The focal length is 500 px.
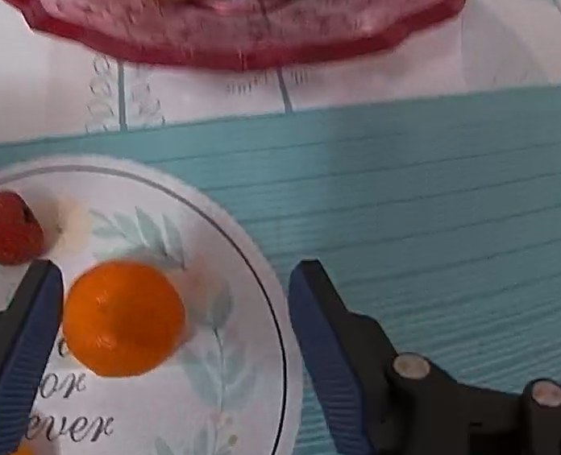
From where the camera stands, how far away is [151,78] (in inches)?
9.25

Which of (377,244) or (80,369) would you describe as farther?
(377,244)

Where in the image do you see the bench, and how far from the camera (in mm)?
(537, 167), 236 mm

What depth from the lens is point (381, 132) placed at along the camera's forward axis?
0.771 ft

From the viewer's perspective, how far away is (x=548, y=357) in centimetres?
20.6

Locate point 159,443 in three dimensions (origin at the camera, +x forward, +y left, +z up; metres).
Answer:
(0.183, 0.044, -0.090)

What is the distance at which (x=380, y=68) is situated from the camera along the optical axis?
0.812ft

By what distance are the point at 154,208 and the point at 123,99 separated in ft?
0.202

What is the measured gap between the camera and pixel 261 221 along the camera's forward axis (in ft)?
0.710

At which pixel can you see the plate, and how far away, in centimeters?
(255,312), 20.4 centimeters

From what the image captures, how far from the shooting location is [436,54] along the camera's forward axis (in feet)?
0.831

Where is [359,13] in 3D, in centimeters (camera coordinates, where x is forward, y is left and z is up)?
(21.7, -4.1, 9.9)

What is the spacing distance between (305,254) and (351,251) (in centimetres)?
2.1

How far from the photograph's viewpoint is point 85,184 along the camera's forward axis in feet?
0.702

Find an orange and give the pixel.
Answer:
(123,318)

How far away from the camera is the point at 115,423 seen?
0.603 feet

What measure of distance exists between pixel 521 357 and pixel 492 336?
19 millimetres

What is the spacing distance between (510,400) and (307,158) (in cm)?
16.2

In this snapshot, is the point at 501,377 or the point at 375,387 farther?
the point at 501,377

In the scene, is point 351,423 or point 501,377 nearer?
point 351,423
